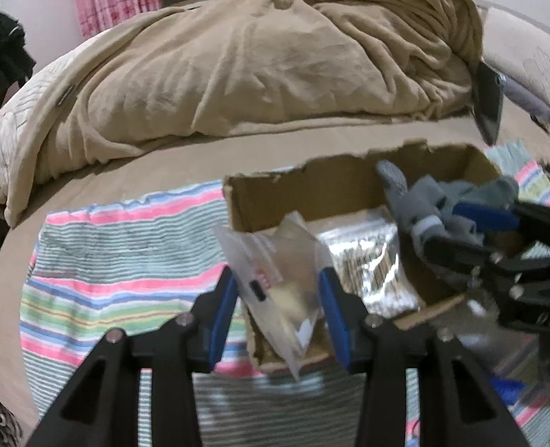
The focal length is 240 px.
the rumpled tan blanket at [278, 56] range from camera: 0.307 m.
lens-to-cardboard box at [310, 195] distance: 0.198 m.
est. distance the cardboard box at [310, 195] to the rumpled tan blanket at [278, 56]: 0.255 m.
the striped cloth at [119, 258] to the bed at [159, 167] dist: 0.172 m.
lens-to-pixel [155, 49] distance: 0.305 m.
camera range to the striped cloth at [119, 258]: 0.222 m.
